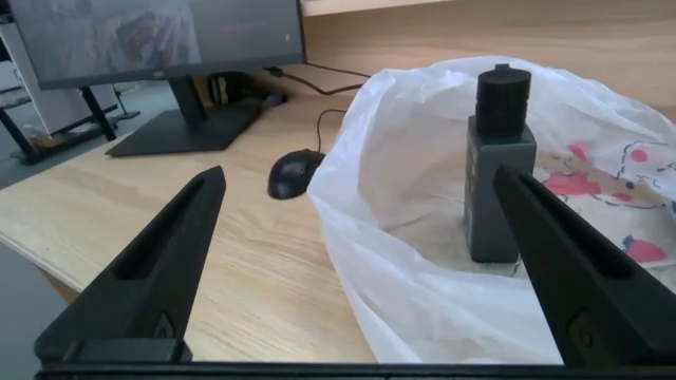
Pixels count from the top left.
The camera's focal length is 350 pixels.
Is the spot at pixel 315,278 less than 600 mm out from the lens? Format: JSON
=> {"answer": true}
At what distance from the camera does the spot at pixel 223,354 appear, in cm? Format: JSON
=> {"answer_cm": 23.7}
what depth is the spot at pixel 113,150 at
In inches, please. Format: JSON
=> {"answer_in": 22.8}
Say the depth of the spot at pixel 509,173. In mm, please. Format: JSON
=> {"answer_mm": 112}
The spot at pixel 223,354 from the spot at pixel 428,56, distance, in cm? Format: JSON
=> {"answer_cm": 48.3}
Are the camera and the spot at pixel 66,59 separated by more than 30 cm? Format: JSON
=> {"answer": true}
